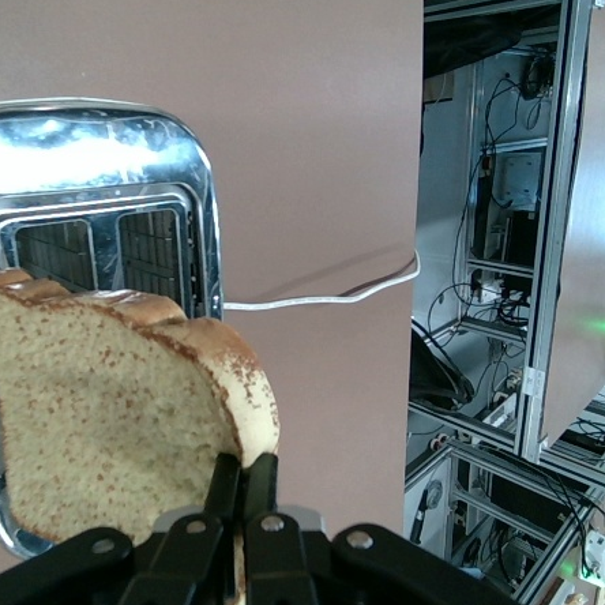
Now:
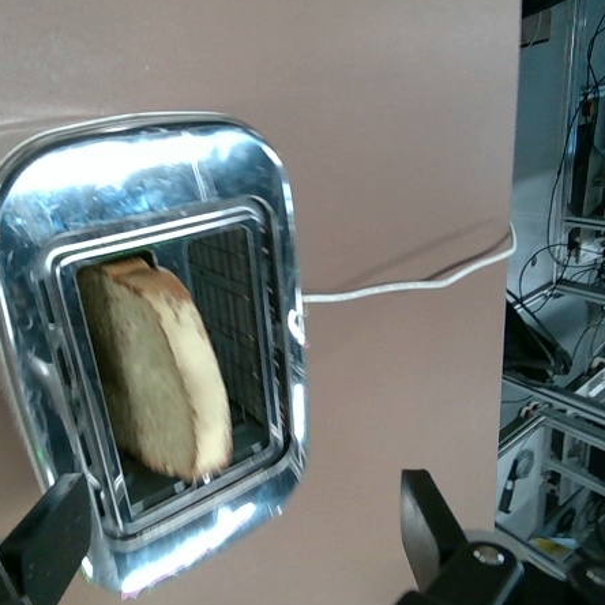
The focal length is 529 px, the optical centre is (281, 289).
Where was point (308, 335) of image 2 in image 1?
hidden
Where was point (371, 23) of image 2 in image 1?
[292, 58]
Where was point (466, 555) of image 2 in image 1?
on the gripper
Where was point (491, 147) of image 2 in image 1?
[397, 179]
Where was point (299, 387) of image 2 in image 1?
hidden
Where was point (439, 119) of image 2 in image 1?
[352, 149]
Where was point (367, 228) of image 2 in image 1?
[285, 243]
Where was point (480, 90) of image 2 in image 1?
[388, 128]
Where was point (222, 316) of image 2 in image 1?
hidden
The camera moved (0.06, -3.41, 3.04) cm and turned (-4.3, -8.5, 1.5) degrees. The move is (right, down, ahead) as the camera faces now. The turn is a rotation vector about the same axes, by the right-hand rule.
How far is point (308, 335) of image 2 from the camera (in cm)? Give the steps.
In image 1: hidden, so can't triangulate
Depth by eye ≈ 55.6 cm
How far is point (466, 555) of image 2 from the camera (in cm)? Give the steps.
In image 1: it moves with the camera, so can't triangulate
Depth by eye ≈ 10.5 cm
